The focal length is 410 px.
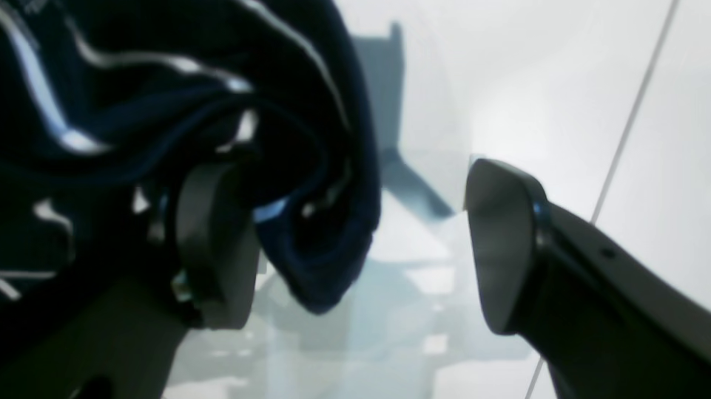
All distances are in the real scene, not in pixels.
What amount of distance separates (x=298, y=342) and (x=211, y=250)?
3.15 inches

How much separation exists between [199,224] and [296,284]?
0.052 meters

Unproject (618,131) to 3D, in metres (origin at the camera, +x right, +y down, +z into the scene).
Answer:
(0.073, -0.019, 0.112)

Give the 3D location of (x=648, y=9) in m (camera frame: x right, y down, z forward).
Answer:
(0.071, -0.046, 0.099)

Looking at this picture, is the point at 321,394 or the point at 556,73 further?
the point at 321,394

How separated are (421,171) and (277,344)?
0.270 ft

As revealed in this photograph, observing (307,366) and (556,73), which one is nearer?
(556,73)

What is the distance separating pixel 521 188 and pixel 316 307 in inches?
3.23

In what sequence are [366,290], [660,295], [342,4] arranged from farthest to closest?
[366,290] → [342,4] → [660,295]

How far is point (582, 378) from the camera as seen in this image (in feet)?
0.224

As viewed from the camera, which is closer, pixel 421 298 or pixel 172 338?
pixel 172 338

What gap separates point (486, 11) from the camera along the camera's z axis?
0.100m

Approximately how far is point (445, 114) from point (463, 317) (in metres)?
0.072

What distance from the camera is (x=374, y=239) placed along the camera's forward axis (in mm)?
123

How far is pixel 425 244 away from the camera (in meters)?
0.127

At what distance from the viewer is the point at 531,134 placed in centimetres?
11.2

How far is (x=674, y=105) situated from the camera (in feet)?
0.357

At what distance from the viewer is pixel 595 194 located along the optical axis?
0.395ft

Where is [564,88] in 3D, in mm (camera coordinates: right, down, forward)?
(55, -29, 108)

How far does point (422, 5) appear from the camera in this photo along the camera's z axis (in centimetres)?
9.9

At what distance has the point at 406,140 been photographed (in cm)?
11.2

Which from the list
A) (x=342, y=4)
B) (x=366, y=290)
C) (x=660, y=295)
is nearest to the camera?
(x=660, y=295)

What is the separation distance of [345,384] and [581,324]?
0.109 metres
